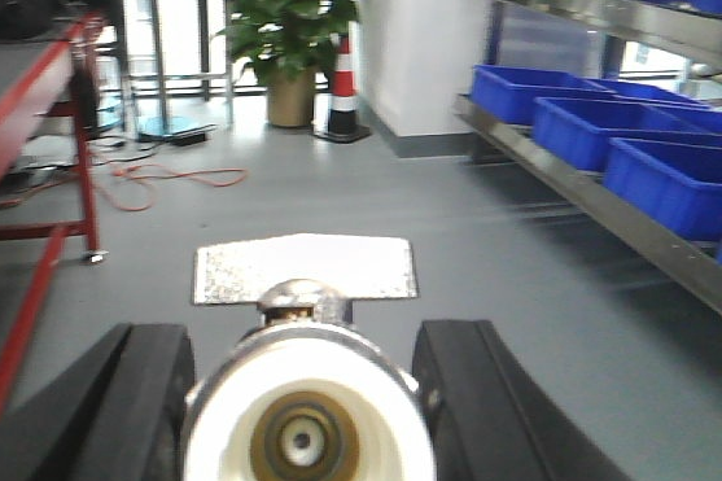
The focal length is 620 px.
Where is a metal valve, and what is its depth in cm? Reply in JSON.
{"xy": [307, 446], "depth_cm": 10.6}
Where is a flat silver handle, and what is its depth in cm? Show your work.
Location: (303, 269)
Edge pixels: (195, 271), (414, 264)
Apparent span = √((414 - 195)² + (271 - 264)²) = 219 px
Actual span ≈ 9.3 cm
Depth = focal length · actual span / apparent span = 620 · 9.3 / 219 = 26.3 cm
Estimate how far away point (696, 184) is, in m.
1.61
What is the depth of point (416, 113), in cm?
305.3
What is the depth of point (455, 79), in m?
2.99
